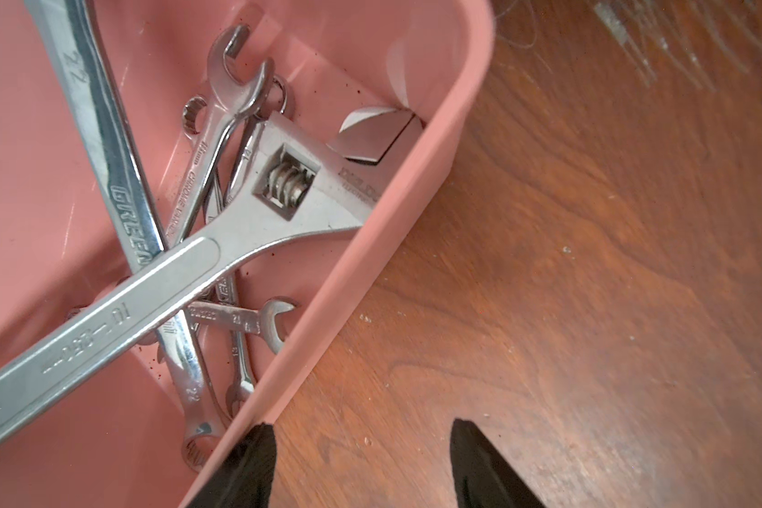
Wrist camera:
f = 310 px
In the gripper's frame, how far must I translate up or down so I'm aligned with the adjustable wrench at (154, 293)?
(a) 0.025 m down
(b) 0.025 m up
(b) 0.025 m up
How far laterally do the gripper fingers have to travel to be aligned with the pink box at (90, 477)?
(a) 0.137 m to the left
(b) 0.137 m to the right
(a) 0.137 m to the left
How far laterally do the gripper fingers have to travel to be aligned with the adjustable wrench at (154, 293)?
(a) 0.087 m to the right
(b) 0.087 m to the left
(b) 0.087 m to the left
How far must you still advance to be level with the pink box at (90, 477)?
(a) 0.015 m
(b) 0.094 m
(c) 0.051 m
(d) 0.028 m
(d) 0.028 m
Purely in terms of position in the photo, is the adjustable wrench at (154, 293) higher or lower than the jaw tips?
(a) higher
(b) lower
(a) higher
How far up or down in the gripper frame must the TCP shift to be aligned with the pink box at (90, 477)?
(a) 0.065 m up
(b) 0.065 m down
(b) 0.065 m down
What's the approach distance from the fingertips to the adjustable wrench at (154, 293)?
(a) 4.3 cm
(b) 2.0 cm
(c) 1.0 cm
(a) 4.3 cm
